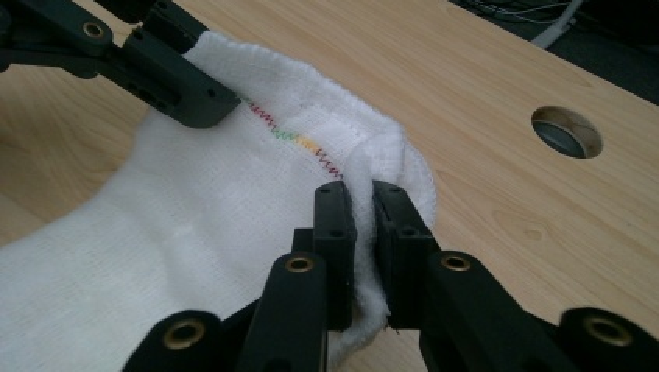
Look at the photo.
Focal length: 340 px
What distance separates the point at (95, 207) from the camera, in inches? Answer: Roughly 6.4 in from the viewpoint.
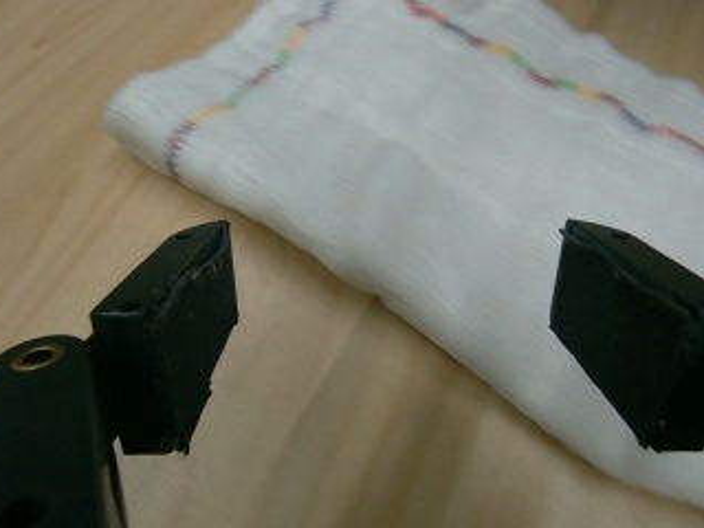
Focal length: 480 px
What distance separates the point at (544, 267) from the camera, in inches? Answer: Roughly 5.8 in from the viewpoint.
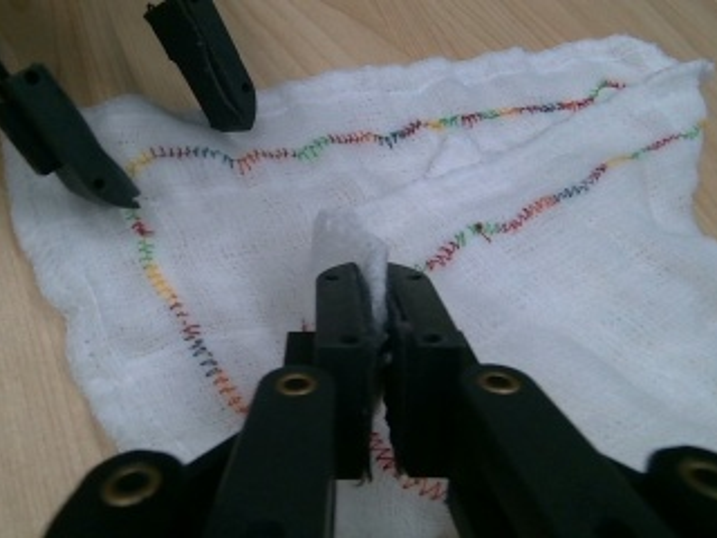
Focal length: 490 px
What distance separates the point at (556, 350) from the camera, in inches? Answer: Roughly 5.1 in from the viewpoint.
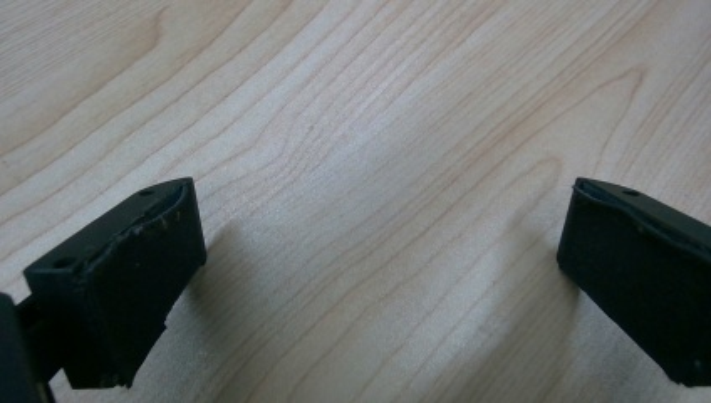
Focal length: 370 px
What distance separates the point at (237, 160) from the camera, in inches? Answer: Roughly 4.2 in from the viewpoint.
